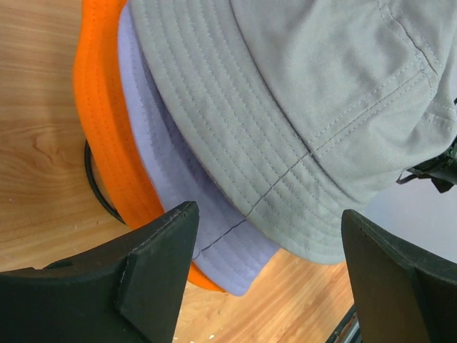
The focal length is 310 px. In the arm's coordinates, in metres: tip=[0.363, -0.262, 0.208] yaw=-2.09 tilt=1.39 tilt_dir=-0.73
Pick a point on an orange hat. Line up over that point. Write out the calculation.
Orange hat: at (97, 83)
Where the gripper would land: (248, 217)
Error right in the image ~ -0.068 m
Error up in the image ~ 0.075 m
Image right, in the arm's axes = (cos(yaw), sin(yaw)) = (cos(-2.09), sin(-2.09)) = (-0.496, -0.868)
Image up, in the arm's axes = (-sin(yaw), cos(yaw)) = (0.868, -0.496)
Move = error right * image right + error up * image up = -0.068 * (-0.496, -0.868) + 0.075 * (0.868, -0.496) = (0.099, 0.022) m
Goal = tip + move = (0.363, -0.262) + (0.099, 0.022) = (0.462, -0.240) m
Length of the move = sqrt(0.099**2 + 0.022**2) = 0.101 m
Lined up before moving (within 0.02 m)? 0.101 >= 0.02, so no
